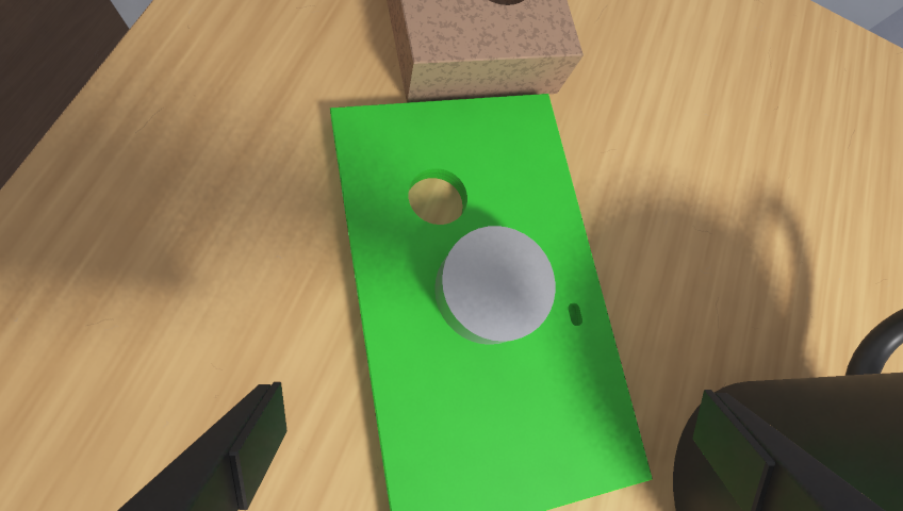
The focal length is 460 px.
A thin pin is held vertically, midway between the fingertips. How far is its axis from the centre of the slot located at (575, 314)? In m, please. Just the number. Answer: 0.06
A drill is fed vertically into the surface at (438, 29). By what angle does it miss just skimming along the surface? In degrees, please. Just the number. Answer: 90
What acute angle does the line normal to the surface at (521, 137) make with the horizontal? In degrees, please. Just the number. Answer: 90
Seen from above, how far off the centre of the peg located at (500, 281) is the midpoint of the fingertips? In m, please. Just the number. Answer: 0.04
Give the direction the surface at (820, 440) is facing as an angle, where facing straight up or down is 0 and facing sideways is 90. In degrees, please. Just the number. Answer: 87
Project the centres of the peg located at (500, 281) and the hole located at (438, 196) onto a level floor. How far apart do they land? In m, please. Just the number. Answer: 0.04
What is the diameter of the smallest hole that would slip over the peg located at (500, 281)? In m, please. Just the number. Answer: 0.04
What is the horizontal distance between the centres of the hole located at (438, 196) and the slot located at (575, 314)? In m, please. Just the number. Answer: 0.07
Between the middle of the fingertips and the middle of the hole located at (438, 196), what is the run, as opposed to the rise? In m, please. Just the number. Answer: 0.08
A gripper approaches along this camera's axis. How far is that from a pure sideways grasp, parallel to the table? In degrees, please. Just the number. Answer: 72
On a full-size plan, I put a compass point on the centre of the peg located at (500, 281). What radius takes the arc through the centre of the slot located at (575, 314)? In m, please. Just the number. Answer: 0.04
